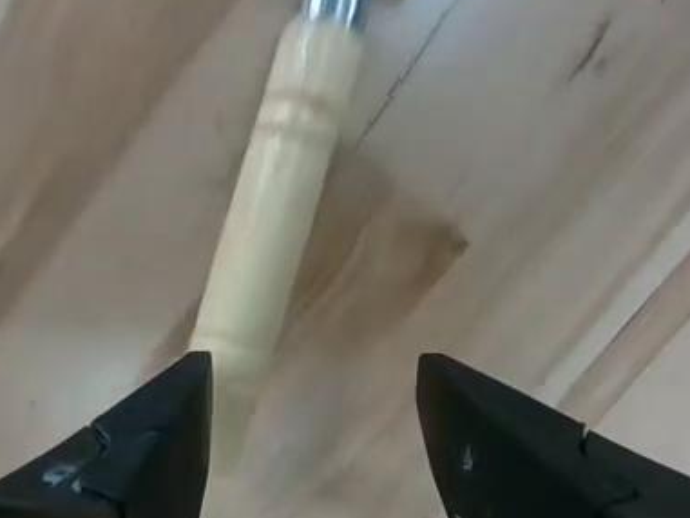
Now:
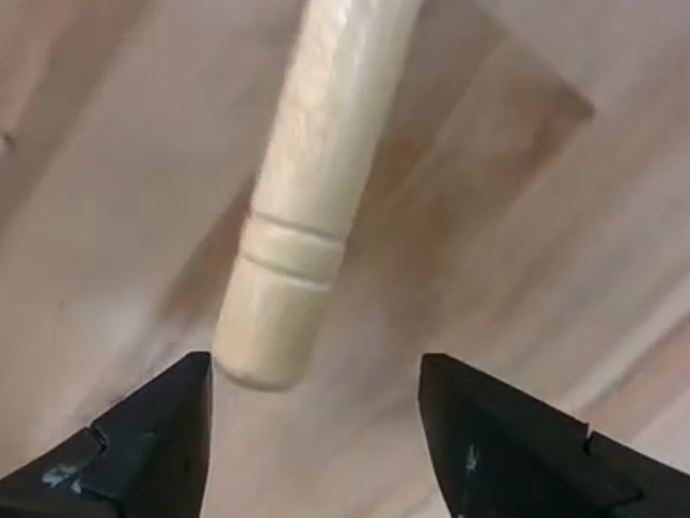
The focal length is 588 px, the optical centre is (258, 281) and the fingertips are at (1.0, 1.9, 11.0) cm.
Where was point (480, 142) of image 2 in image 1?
[378, 269]
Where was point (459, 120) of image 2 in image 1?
[360, 254]
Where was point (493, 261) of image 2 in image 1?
[398, 362]
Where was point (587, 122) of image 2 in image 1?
[463, 250]
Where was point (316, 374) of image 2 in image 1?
[255, 455]
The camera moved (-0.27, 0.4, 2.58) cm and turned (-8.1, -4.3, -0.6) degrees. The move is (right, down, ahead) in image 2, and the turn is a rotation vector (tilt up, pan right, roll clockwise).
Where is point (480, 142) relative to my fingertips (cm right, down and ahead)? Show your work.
Match in image 1: (378, 269)
Lens distortion: small
With the camera's turn undone = (378, 269) rotated by (8.1, 4.3, 0.6) degrees = (427, 186)
Shift in x = 427 - 480 = -53 px
Pixels from centre = 427 - 258 = 169 px
Depth = (focal length × move right - pixels from centre × move ahead) / shift = (588 × (-0.27) - 169 × 2.58) / (-53) = (-158.76 - 436.02) / (-53) = -594.78 / (-53) = 11.2 cm
Right of the camera = (x - centre x) × depth / focal length = (480 - 258) × 11.2 / 588 = 4.2 cm
Down from the camera = (y - centre y) × depth / focal length = (142 - 281) × 11.2 / 588 = -2.6 cm
Offset = (right, down, depth) - fingertips = (4.2, -2.6, 11.2) - (1.0, 1.9, 11.0) = (3.2, -4.5, 0.2) cm
Would closing now pinch that exact spot? no
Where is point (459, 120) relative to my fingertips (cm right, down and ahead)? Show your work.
Match in image 1: (360, 254)
Lens distortion: small
With the camera's turn undone = (360, 254) rotated by (8.1, 4.3, 0.6) degrees = (409, 170)
Shift in x = 409 - 459 = -50 px
Pixels from centre = 409 - 258 = 151 px
Depth = (focal length × move right - pixels from centre × move ahead) / shift = (588 × (-0.27) - 151 × 2.58) / (-50) = (-158.76 - 389.58) / (-50) = -548.34 / (-50) = 11.0 cm
Right of the camera = (x - centre x) × depth / focal length = (459 - 258) × 11.0 / 588 = 3.8 cm
Down from the camera = (y - centre y) × depth / focal length = (120 - 281) × 11.0 / 588 = -3.0 cm
Offset = (right, down, depth) - fingertips = (3.8, -3.0, 11.0) - (1.0, 1.9, 11.0) = (2.8, -4.9, 0.0) cm
Would closing now pinch that exact spot? no
